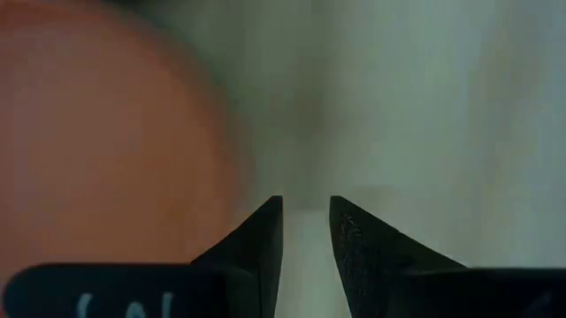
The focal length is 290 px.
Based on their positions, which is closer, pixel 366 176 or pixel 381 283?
pixel 381 283

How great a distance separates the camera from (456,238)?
0.224 meters

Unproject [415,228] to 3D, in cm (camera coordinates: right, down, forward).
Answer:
(10.2, 5.2, 22.3)

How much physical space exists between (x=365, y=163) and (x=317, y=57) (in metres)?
0.083

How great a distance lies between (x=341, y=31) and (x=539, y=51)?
0.416 feet

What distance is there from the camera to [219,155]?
8.40 inches

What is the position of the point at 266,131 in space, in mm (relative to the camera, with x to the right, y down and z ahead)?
(-14, -22, 207)

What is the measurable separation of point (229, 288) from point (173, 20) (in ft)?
0.645

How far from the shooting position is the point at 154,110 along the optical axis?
0.202 m

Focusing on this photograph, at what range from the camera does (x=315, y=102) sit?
19.9 cm

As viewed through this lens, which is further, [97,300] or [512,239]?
[512,239]

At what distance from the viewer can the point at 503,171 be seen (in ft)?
0.675

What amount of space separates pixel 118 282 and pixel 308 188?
0.187 metres

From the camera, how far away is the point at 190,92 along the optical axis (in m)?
0.200

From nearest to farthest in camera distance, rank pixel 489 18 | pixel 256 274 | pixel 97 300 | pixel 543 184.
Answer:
pixel 97 300 → pixel 256 274 → pixel 489 18 → pixel 543 184

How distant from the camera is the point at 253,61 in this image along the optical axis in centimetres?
19.4

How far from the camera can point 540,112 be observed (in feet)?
0.632
